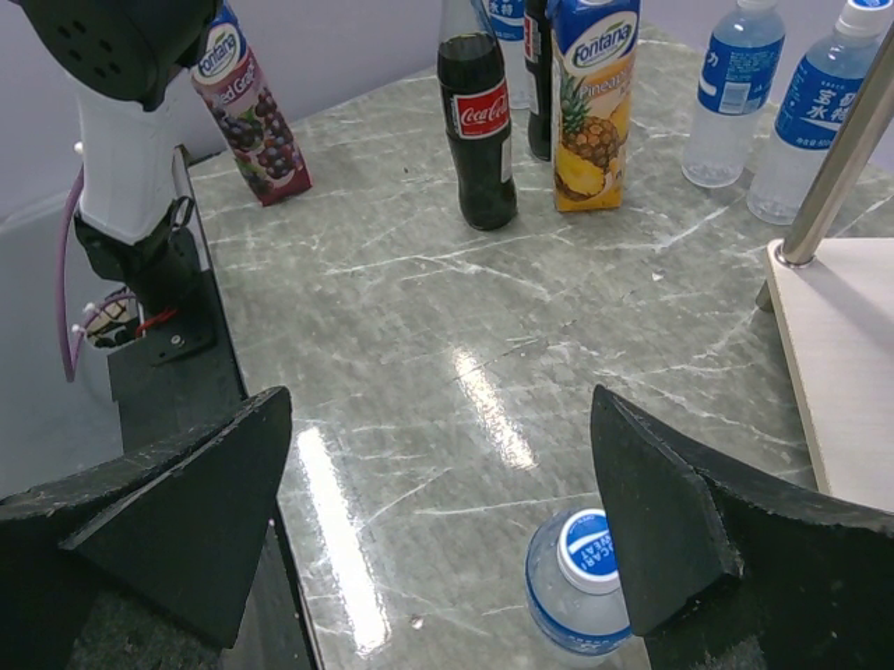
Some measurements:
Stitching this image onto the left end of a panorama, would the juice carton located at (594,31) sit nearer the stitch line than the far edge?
Yes

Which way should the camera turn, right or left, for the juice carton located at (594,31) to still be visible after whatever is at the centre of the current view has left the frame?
Right

